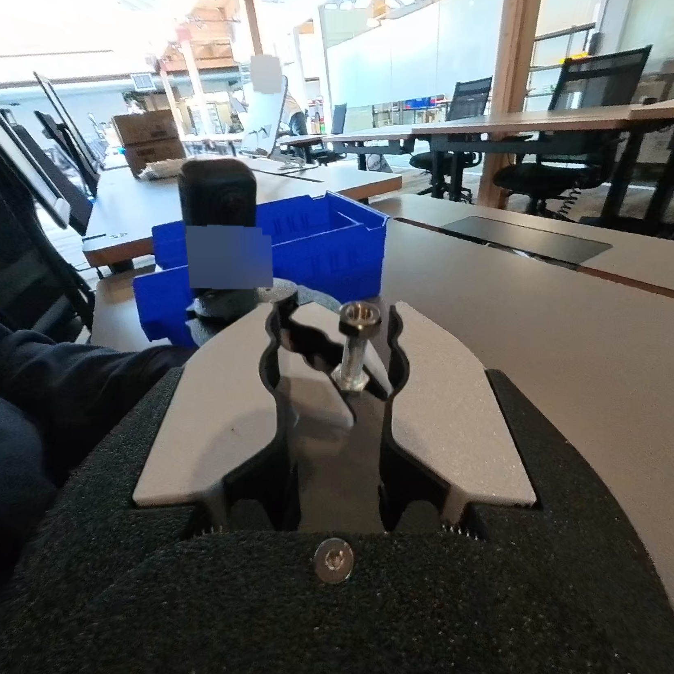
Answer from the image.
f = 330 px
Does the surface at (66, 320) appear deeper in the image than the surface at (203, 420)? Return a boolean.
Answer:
True
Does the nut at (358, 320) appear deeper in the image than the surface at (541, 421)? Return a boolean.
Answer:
True
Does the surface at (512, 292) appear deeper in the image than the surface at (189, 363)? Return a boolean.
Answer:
True
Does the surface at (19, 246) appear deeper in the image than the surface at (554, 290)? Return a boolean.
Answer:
True
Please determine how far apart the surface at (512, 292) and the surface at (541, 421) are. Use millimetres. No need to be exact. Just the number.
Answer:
383
